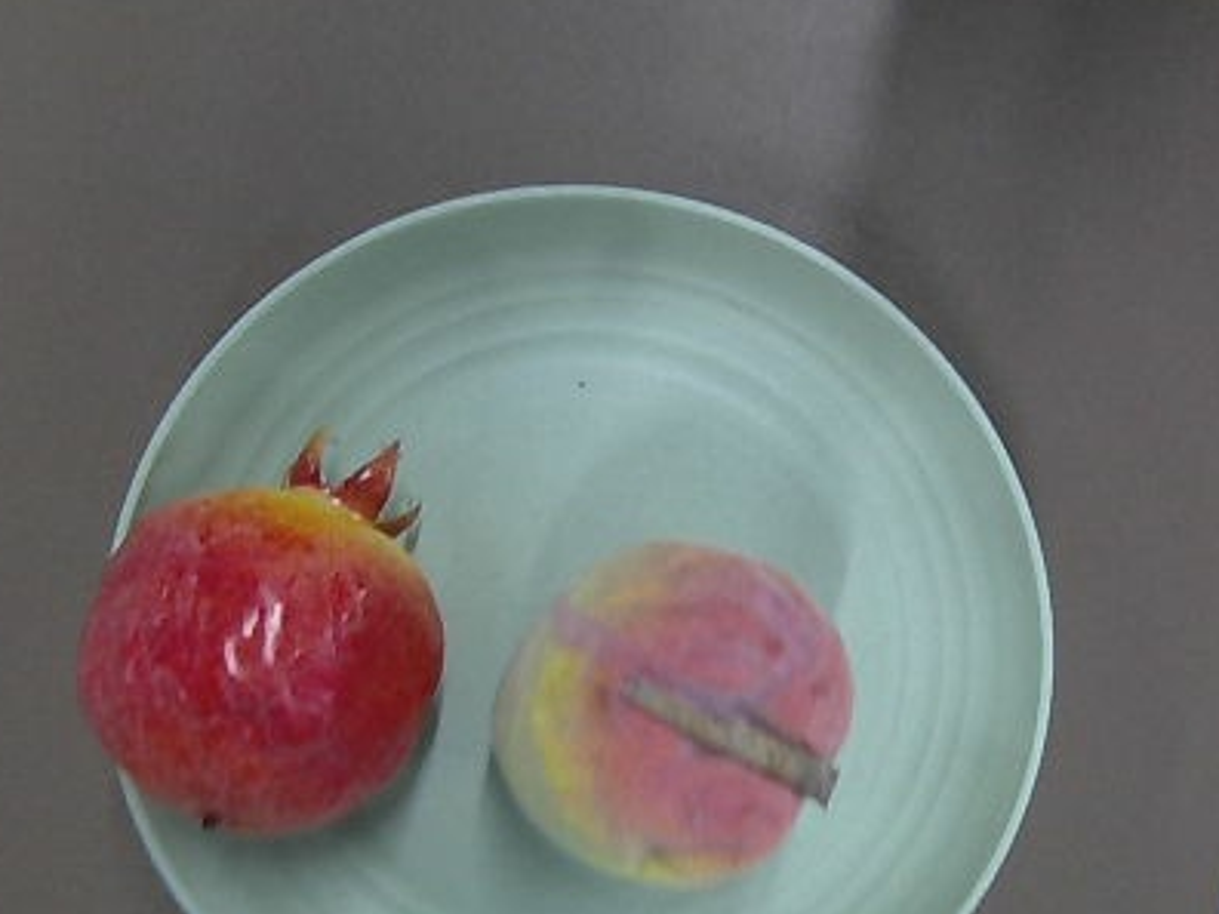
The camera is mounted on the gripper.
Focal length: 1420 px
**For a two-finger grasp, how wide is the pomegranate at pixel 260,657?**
7.6 centimeters

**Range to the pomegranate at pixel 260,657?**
29.6 centimeters

